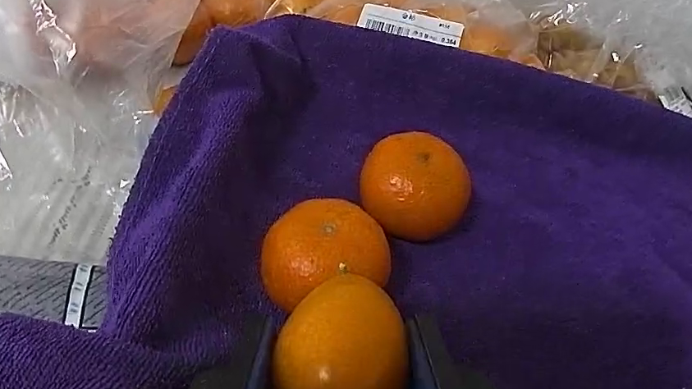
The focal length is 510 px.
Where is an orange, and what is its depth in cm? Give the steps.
Pixel: (340, 350)
Endpoints: (272, 355), (406, 355)
Span in the image = 406 - 272 = 134 px
True span ≈ 2.9 cm
Distance from the camera = focal length · true span / span in the image = 510 · 2.9 / 134 = 11.0 cm
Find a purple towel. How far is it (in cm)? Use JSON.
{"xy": [591, 280], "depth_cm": 18.2}
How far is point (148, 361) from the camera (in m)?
0.101
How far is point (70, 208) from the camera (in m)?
0.179
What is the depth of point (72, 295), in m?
0.147
